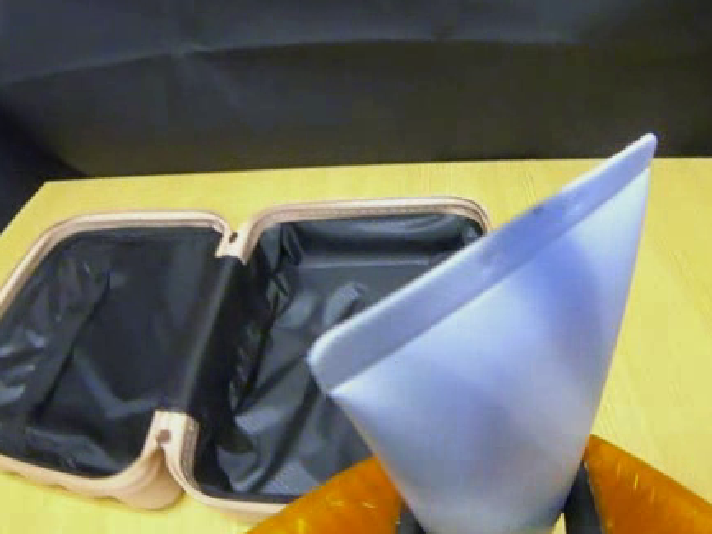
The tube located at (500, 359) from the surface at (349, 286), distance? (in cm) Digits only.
39.4

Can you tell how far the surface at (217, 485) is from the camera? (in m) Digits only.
0.319

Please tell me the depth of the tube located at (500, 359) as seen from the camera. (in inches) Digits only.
2.6

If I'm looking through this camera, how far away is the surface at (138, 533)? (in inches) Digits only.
12.0

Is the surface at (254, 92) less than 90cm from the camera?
yep

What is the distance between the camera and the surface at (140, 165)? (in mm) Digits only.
638

